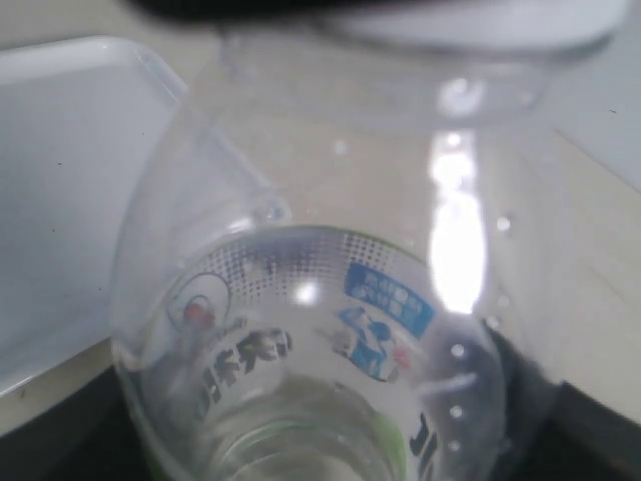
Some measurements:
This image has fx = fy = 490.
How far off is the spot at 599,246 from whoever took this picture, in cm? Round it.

It's roughly 38 centimeters from the lens.

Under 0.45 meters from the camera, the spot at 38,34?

yes

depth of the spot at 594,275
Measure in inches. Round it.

I'd estimate 14 inches.

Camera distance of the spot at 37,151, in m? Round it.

The depth is 0.28 meters.

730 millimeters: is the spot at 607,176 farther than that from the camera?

no

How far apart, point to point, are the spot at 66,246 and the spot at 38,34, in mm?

Around 177 millimeters.

